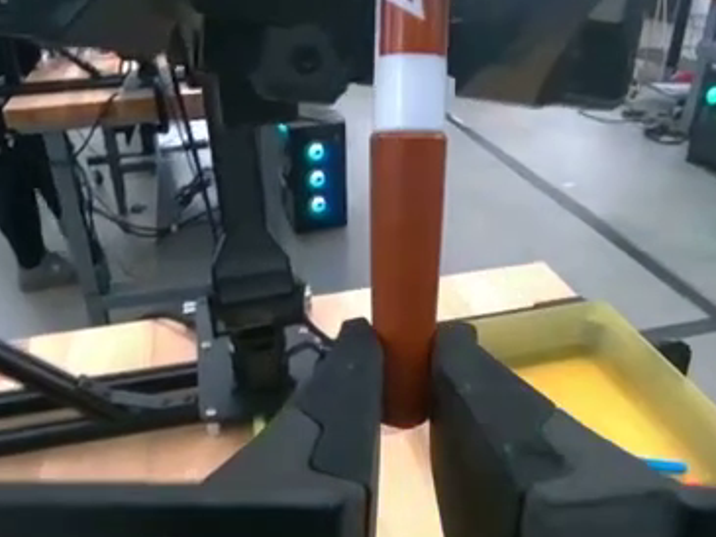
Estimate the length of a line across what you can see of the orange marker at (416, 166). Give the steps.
Actual size: about 1.1 cm
Opposite edges: (371, 165), (443, 167)
Apparent size = sqrt((443 - 371)^2 + (167 - 165)^2) = 72 px
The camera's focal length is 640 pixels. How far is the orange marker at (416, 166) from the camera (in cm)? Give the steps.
Depth = focal length * actual size / apparent size = 640 * 1.1 / 72 = 9.8 cm
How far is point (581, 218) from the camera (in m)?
2.982
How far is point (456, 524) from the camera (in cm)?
8.4
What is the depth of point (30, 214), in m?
2.093
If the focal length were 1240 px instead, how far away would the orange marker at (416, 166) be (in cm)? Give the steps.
Depth = focal length * actual size / apparent size = 1240 * 1.1 / 72 = 18.9 cm
